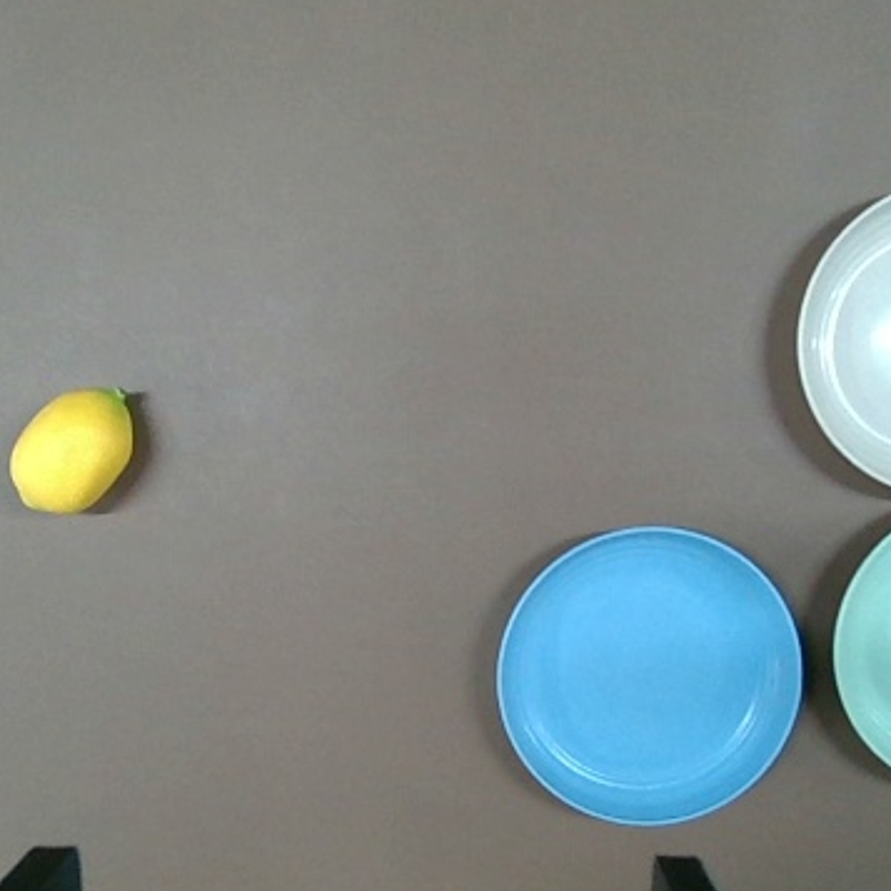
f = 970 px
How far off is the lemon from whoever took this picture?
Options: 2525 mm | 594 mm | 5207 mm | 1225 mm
594 mm
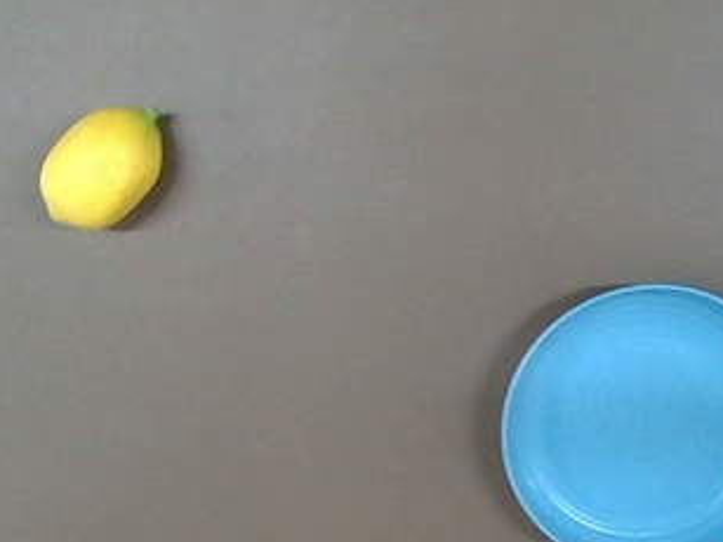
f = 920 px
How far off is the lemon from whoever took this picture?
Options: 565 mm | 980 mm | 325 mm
565 mm
